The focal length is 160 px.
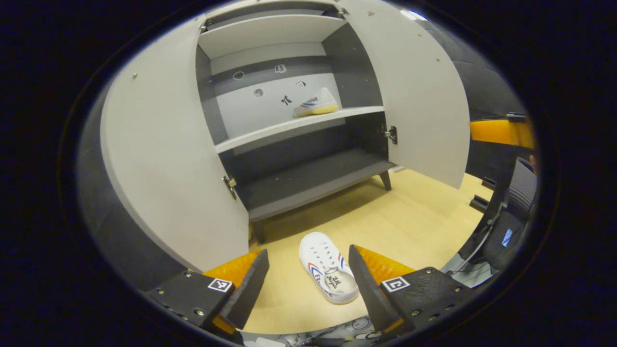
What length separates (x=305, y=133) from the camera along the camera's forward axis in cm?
63.6

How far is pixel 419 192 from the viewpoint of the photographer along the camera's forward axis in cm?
47.7

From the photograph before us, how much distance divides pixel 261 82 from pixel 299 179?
18.19 inches

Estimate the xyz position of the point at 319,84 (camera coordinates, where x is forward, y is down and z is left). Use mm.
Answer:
(563, -455, -50)

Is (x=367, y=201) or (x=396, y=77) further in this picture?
(x=367, y=201)

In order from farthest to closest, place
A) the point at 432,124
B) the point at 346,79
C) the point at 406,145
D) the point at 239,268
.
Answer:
the point at 346,79 → the point at 406,145 → the point at 432,124 → the point at 239,268

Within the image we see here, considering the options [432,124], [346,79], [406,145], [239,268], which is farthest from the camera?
[346,79]

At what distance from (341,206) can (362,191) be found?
0.119 m

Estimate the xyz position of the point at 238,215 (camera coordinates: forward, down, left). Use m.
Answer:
(0.323, 0.103, 0.162)

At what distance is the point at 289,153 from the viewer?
64.4 centimetres

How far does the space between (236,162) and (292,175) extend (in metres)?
0.237

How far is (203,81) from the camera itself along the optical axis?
0.988ft

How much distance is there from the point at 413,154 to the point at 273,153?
1.707 ft

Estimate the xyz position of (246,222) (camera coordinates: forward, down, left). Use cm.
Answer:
(34.8, 13.3, 15.6)

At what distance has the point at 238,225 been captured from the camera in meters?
0.290

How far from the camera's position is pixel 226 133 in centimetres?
51.6

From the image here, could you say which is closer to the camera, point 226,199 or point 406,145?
point 226,199

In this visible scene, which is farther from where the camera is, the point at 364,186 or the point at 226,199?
the point at 364,186

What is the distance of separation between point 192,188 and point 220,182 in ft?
0.389

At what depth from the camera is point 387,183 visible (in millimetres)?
539

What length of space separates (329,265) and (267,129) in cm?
38.1

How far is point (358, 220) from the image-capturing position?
452 mm

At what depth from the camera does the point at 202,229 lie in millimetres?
154
